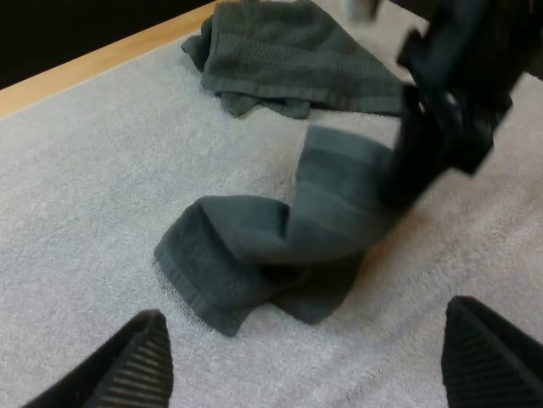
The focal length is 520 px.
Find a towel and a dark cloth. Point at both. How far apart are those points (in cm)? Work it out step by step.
Towel: pixel (280, 55), depth ≈ 65.1 cm
Dark cloth: pixel (236, 254), depth ≈ 41.2 cm
Offset across the image ≈ 23.3 cm
Depth offset = 65.1 - 41.2 = 23.9 cm
Distance = √(offset across the image² + depth offset²) = √(23.3² + 23.9²) = 33.4 cm
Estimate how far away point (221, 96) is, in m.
0.634
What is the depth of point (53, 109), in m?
0.621
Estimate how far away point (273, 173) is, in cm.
56.6
